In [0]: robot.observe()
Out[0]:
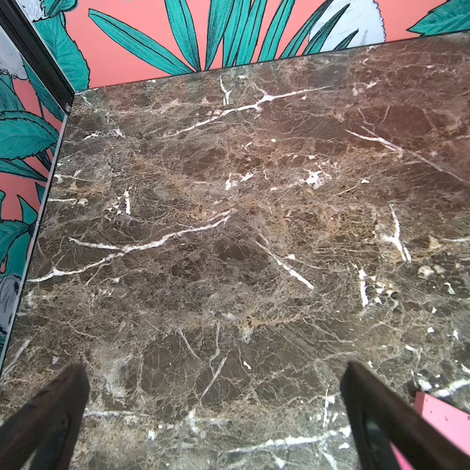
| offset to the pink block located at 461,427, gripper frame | 0.21 meters right / 0.15 meters down / 0.07 meters forward |
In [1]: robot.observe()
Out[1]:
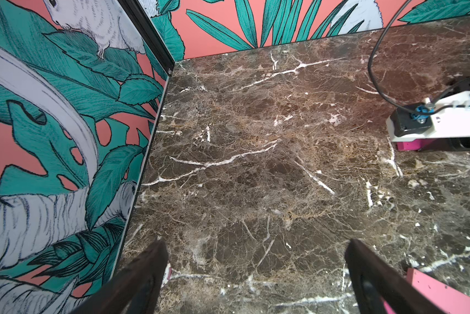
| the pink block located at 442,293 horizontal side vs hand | right |
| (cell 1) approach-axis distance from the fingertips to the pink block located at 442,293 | 0.06 meters |
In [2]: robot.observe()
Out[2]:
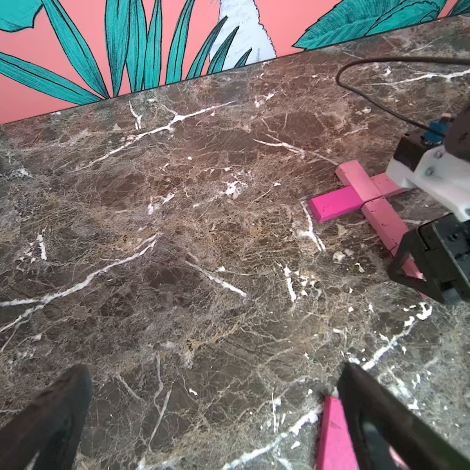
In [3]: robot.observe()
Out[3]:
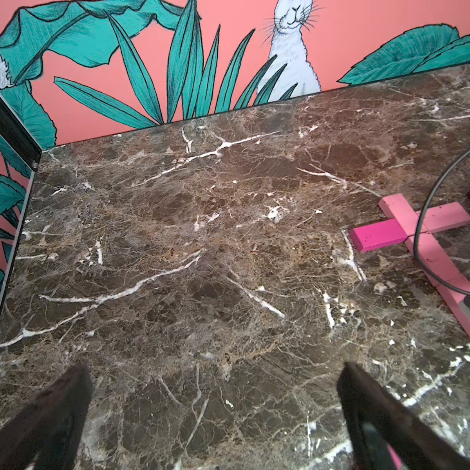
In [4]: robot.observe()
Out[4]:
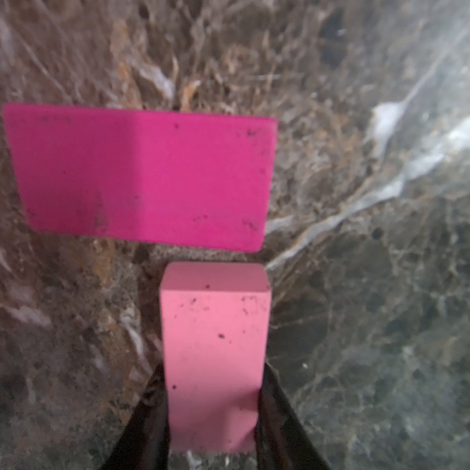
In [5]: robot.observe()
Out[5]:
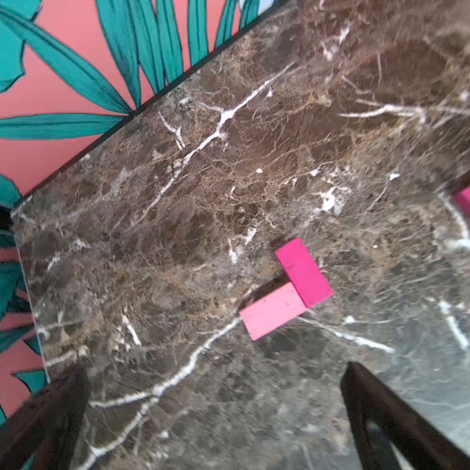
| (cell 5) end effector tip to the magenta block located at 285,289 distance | 0.18 meters |
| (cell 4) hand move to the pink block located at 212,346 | 0.00 meters left / 0.03 meters up / 0.01 meters back |
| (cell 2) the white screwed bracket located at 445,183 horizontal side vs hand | right |
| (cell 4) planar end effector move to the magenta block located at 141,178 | 0.02 meters left / 0.07 meters up |
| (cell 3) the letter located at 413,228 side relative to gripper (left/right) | right |
